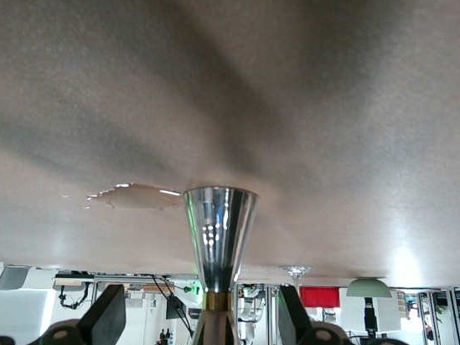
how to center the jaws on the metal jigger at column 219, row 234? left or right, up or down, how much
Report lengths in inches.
right: 0.4 inches / up: 1.5 inches
